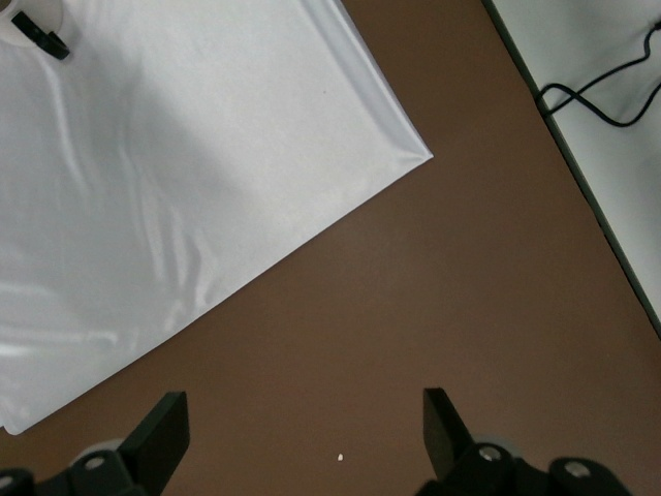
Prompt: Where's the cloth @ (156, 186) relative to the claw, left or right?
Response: left

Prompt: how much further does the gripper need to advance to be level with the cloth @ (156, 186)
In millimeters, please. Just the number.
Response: 363

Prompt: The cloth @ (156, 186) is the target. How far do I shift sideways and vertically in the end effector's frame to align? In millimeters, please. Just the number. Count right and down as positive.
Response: (-212, -100)

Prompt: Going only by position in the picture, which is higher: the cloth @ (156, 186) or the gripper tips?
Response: the cloth @ (156, 186)

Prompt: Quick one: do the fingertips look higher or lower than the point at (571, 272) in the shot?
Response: lower

